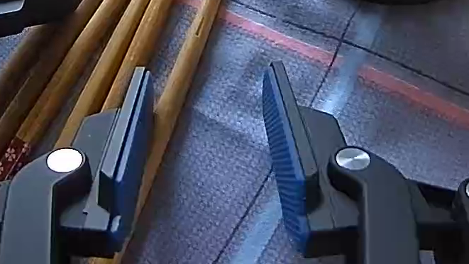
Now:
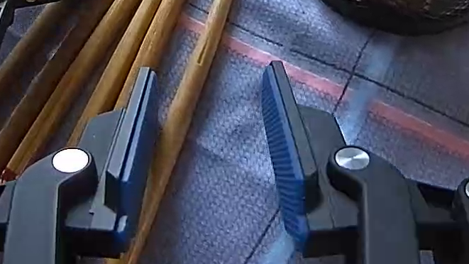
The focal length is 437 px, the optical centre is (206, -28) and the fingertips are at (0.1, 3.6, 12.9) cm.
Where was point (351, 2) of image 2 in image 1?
out of view
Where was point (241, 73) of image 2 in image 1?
[236, 43]
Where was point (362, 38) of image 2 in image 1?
[351, 8]
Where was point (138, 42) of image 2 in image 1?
[137, 20]
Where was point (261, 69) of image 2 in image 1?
[255, 41]
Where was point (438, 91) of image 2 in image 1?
[425, 57]
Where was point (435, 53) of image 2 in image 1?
[421, 22]
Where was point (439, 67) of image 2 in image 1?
[425, 36]
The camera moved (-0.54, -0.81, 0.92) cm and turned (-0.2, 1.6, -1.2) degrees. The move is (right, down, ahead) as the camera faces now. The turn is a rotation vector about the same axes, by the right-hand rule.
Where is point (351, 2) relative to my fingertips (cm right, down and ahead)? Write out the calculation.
Same point in image 1: out of view, so can't triangulate
Depth by eye ≈ 13.1 cm
Right of the camera ≈ 4.5 cm
Down from the camera ≈ 0.9 cm
Offset = (right, down, depth) - fingertips = (4.5, 0.9, 13.1) - (0.1, 3.6, 12.9) = (4.4, -2.7, 0.2) cm
If I closed now, would that point be between the fingertips? no
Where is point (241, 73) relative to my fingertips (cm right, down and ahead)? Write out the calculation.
Same point in image 1: (236, 43)
Lens distortion: small
Corrected for the turn = (236, 43) rotated by (0.2, -1.6, 1.2) degrees = (222, 42)
Disparity in y = 42 - 73 = -31 px
Pixels from centre = 42 - (-28) = 70 px
Depth = (focal length * move down - pixels from centre * move ahead) / disparity = (437 * (-0.81) - 70 * 0.92) / (-31) = (-353.97 - 64.4) / (-31) = -418.37 / (-31) = 13.5 cm
Right of the camera = (x - centre x) * depth / focal length = (241 - 206) * 13.5 / 437 = 1.1 cm
Down from the camera = (y - centre y) * depth / focal length = (73 - (-28)) * 13.5 / 437 = 3.1 cm
Offset = (right, down, depth) - fingertips = (1.1, 3.1, 13.5) - (0.1, 3.6, 12.9) = (1.0, -0.5, 0.6) cm
If I closed now, would that point be between the fingertips? maybe
